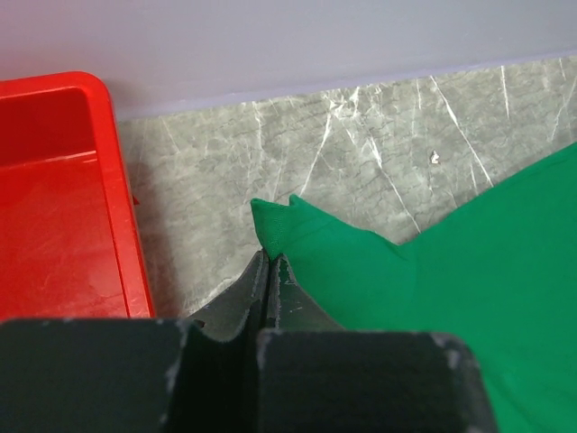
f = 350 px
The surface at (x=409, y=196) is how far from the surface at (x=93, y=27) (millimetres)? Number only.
285

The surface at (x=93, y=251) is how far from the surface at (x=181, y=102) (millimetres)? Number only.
149

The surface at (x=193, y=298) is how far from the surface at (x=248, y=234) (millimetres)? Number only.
68

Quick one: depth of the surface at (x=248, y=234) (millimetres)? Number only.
299

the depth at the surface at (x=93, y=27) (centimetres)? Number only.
23.6

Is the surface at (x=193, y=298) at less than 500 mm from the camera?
yes

